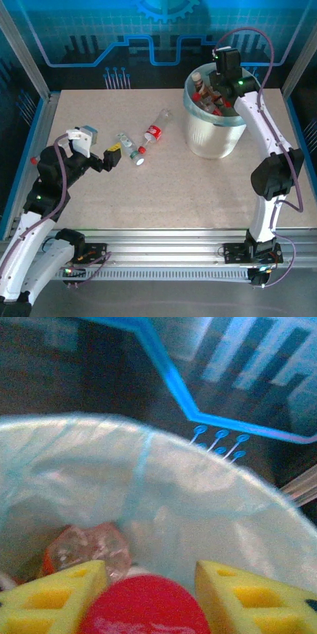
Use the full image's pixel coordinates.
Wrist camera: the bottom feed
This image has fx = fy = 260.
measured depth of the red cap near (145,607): 6.0 cm
